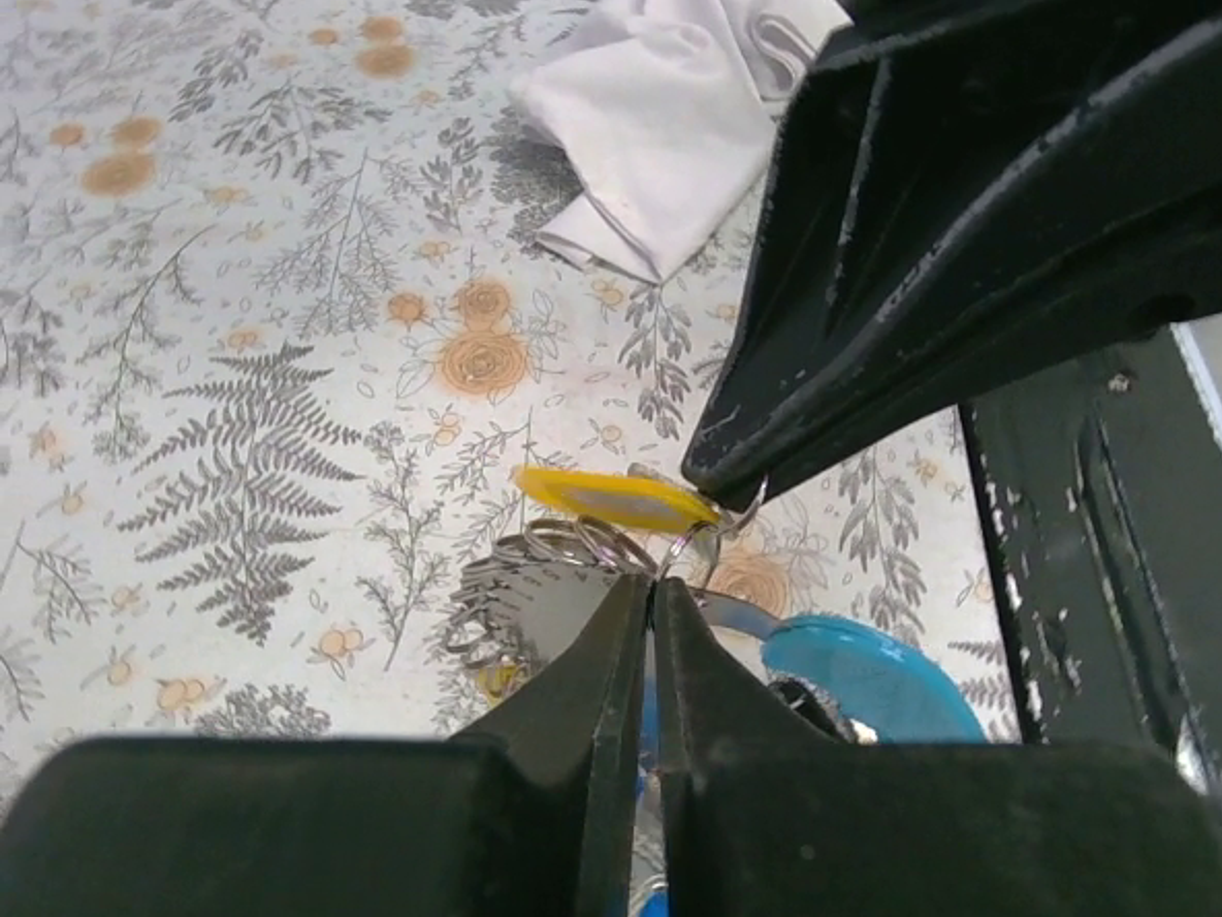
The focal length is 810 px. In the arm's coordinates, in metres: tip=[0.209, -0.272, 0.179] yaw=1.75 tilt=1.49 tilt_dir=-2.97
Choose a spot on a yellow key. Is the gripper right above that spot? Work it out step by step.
Yellow key: at (626, 500)
Spot straight below the gripper: (644, 809)
Offset right in the image ≈ -0.004 m
Offset up in the image ≈ 0.017 m
Image right, in the arm's axes = (cos(yaw), sin(yaw)) = (cos(1.75), sin(1.75)) = (-0.178, 0.984)
Image up, in the arm's axes = (-sin(yaw), cos(yaw)) = (-0.984, -0.178)
Move = offset right · image right + offset up · image up = -0.004 · (-0.178, 0.984) + 0.017 · (-0.984, -0.178) = (-0.016, -0.007) m
New position = tip + move = (0.209, -0.272) + (-0.016, -0.007) = (0.193, -0.279) m
Distance to move = √((-0.016)² + (-0.007)²) = 0.017 m
Lined up (within 0.02 m)? 0.017 < 0.02, so yes
